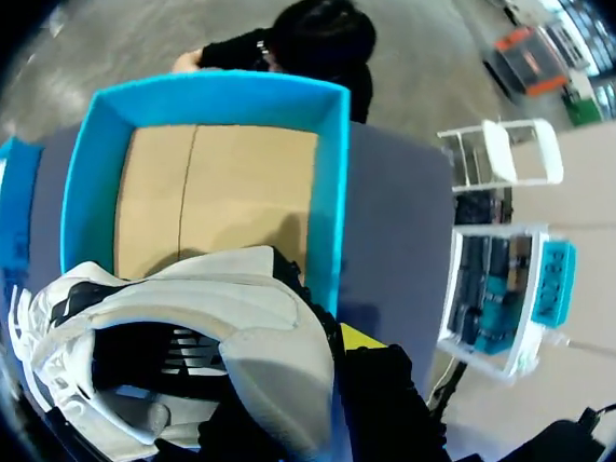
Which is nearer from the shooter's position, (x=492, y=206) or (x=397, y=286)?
(x=397, y=286)

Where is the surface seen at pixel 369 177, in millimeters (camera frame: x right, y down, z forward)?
(110, -97, 392)

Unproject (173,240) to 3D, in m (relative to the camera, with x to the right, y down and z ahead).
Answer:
(-0.218, 0.012, 0.320)

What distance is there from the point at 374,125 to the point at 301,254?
120.7cm

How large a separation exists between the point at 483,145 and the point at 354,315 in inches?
81.25

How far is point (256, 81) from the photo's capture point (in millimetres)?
226

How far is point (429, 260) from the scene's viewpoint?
0.415 m

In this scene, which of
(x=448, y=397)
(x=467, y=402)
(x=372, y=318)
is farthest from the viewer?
(x=448, y=397)

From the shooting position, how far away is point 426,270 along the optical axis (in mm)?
412

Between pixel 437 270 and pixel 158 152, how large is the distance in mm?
585

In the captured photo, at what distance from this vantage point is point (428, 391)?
131.0cm

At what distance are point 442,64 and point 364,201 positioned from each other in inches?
86.80

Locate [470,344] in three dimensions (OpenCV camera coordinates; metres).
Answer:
(0.953, 0.667, 0.958)

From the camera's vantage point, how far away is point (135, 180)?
1.001 ft

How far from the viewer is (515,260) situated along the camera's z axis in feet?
2.554

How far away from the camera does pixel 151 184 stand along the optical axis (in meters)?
0.312

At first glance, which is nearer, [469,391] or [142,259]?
[142,259]

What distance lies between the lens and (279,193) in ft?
1.164

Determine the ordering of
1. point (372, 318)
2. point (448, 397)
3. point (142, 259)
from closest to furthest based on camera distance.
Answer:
point (142, 259) → point (372, 318) → point (448, 397)

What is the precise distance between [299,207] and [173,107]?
26.4 cm

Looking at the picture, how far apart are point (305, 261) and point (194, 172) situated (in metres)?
0.234

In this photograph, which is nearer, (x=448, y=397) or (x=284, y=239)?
(x=284, y=239)

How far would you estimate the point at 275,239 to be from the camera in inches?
13.84
